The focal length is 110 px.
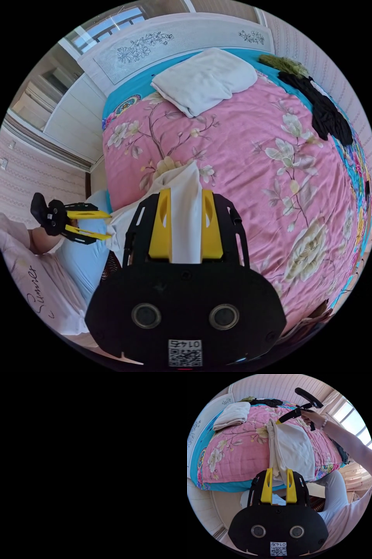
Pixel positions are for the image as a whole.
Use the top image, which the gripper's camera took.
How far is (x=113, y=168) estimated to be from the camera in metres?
0.310

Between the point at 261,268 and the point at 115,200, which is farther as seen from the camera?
the point at 115,200

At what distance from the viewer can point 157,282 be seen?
0.040m

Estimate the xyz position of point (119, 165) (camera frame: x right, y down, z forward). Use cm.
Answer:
(-21.1, -7.5, 30.1)

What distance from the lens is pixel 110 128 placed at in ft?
1.238

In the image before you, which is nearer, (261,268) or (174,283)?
(174,283)

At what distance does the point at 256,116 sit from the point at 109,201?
54.0cm

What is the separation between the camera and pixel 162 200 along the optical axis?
9.7 cm

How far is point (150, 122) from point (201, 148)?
201 millimetres

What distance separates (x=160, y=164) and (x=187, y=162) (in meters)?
0.066

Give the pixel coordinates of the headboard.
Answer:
(155, 42)

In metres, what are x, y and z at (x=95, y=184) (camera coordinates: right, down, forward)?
(-1.221, -0.058, 1.167)

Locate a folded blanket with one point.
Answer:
[203, 79]

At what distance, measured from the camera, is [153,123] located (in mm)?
294

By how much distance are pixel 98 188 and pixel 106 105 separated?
1.053m

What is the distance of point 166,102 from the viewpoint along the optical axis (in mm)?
311

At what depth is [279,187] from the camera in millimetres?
191

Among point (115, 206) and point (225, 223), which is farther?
point (115, 206)

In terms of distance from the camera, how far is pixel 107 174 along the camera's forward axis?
325mm
